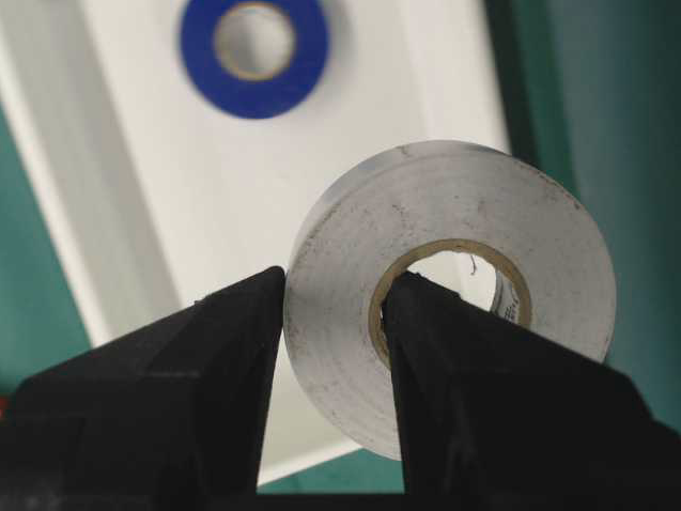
What distance is the white case located at (137, 191) from the camera at?
36.3 cm
What's farther from the viewpoint: the white tape roll located at (458, 207) or the point at (247, 135)?
the point at (247, 135)
Estimate how far the white case located at (137, 191) lies from the white tape roll located at (458, 207) in the physical scene.
26.1 cm
what depth is the point at (535, 175) at
13.7 cm
Give me the depth of the point at (262, 142).
37.0 cm
